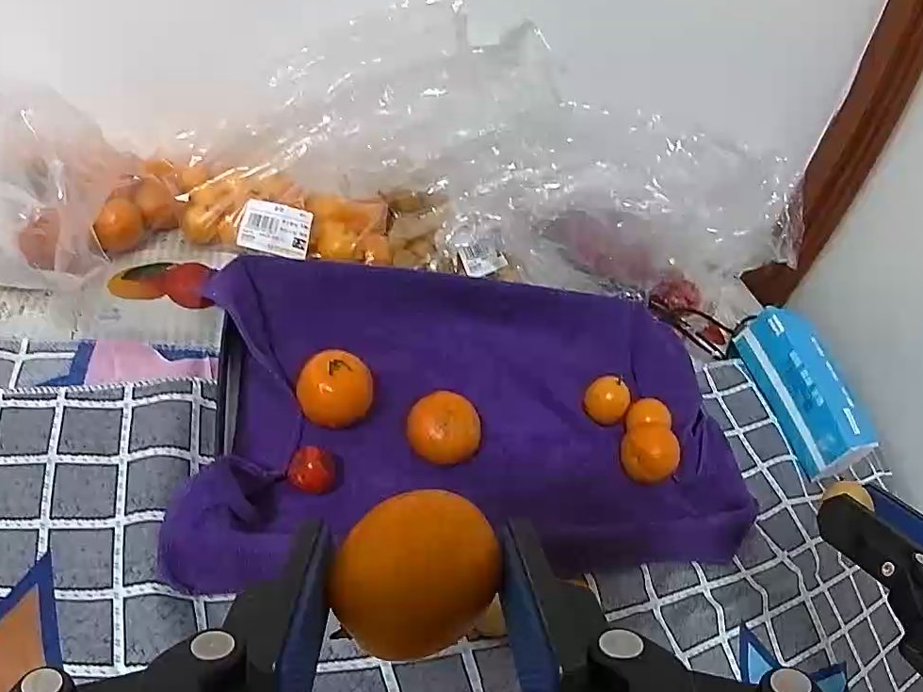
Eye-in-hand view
Would a left-to-right scan of this photo reach the orange @ [415, 569] before the blue tissue pack?
yes
Reading the photo right to left like a line of Arabic text, do you come to the blue tissue pack after or before the photo's centre?
before
If each were laid down on its own shelf, which would need the shorter shelf, the orange @ [415, 569] or the blue tissue pack?
the orange
Standing equally far from each, which of the orange @ [415, 569] or the blue tissue pack would call for the longer focal length to fill the shot?
the orange
Would it be incorrect to say the blue tissue pack sits farther from the lens than the orange @ [415, 569]?
no
If the gripper always grabs whichever remaining object is closest to the camera, would it grab the orange @ [415, 569] earlier than the blue tissue pack?
yes
